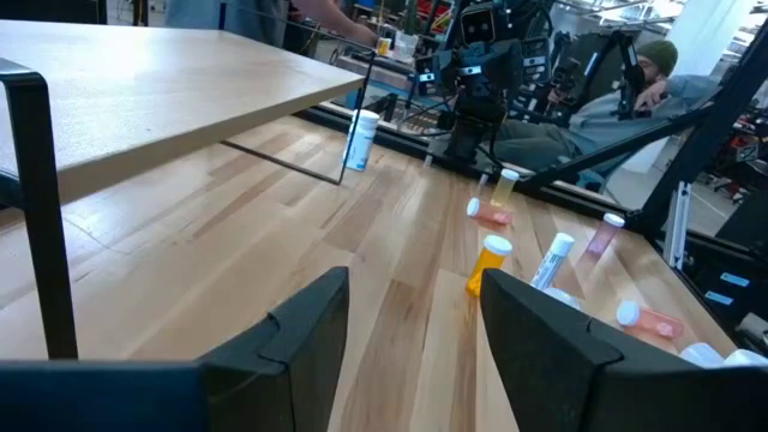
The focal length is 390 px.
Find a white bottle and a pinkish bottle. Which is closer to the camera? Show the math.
White bottle: at (358, 148), depth ≈ 58.8 cm
Pinkish bottle: at (636, 316), depth ≈ 41.6 cm
Comparison: 41.6 < 58.8
Closer: pinkish bottle
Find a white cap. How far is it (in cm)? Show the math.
Position in the image: (497, 244)
Endpoints: (485, 238), (510, 251)
Size in pixels = √((510 − 485)² + (251 − 238)²) = 28 px
Physical size ≈ 2.7 cm
Depth = focal length × physical size / size in pixels = 390 × 2.7 / 28 = 37.6 cm
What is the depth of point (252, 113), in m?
0.240
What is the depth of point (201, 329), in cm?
26.8
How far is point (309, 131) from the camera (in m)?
0.704
